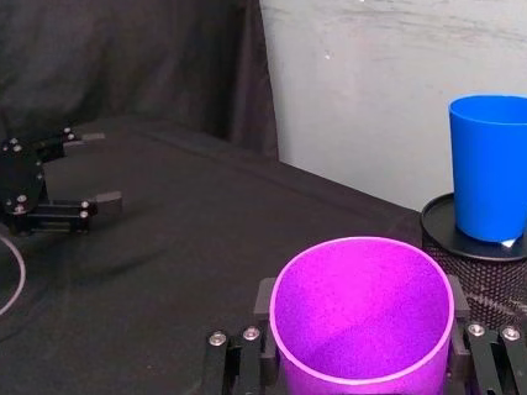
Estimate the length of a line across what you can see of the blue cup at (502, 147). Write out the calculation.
Actual size ≈ 9.8 cm
Endpoints: (502, 95), (502, 241)
Size in the image = 241 − 95 = 146 px
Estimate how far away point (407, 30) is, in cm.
78.7
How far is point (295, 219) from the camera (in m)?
0.525
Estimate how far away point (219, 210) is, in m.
0.547
